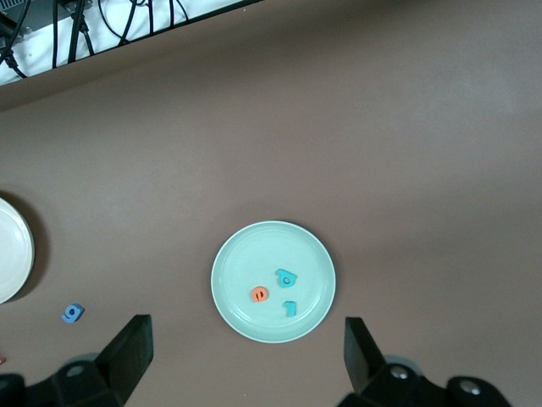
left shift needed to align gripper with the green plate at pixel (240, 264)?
Yes.

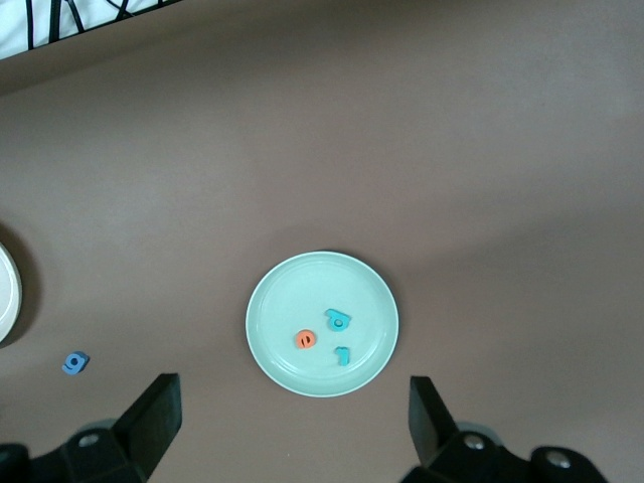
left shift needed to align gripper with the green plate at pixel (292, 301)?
Yes.

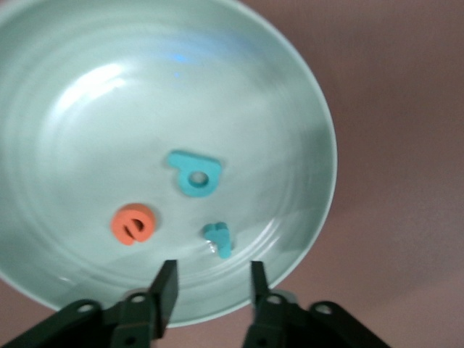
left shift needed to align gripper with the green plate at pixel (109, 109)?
Yes.

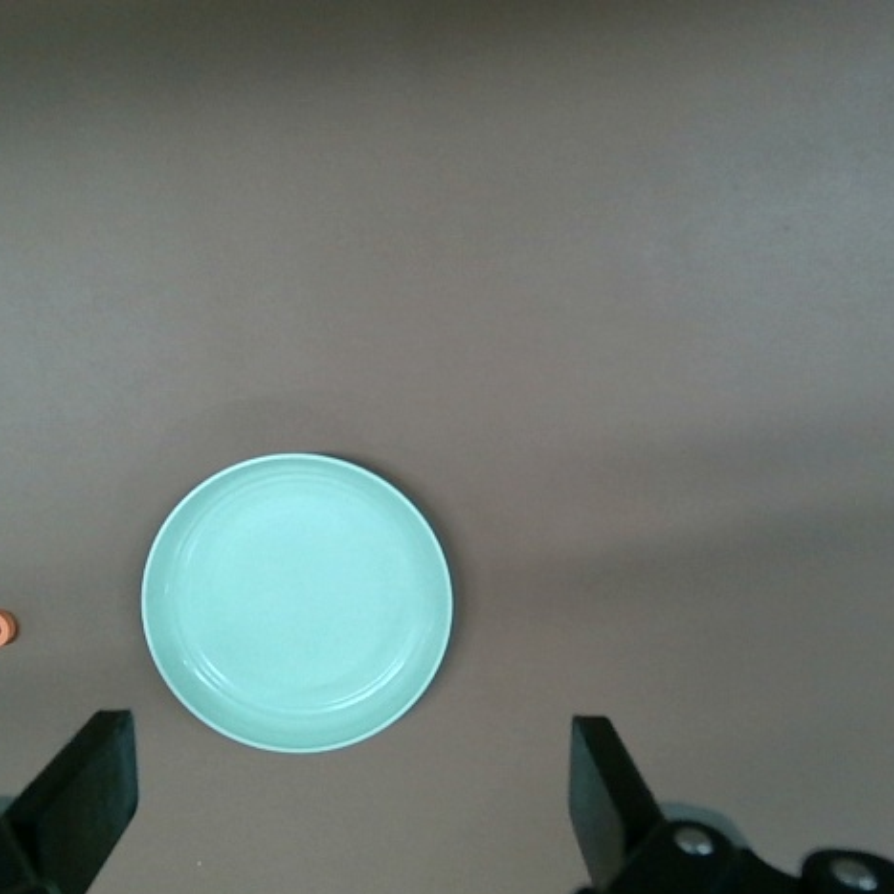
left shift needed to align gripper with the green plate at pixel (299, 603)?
Yes.

